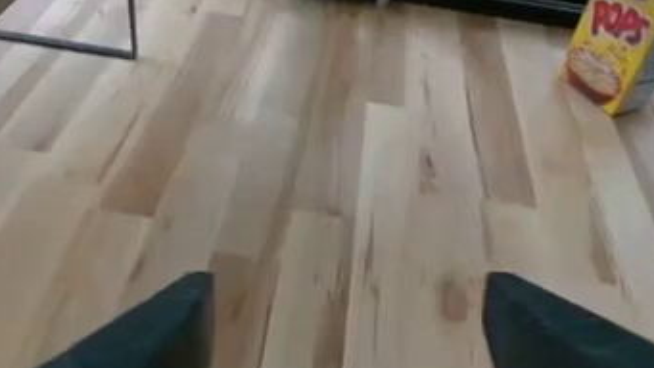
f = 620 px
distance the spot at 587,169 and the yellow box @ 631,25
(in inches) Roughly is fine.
5
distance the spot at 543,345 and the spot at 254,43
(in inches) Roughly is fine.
21
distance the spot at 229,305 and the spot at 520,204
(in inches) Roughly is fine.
9
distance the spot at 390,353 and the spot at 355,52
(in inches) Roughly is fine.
13
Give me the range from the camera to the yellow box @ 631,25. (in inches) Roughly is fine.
21
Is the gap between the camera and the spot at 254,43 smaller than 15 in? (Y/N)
N
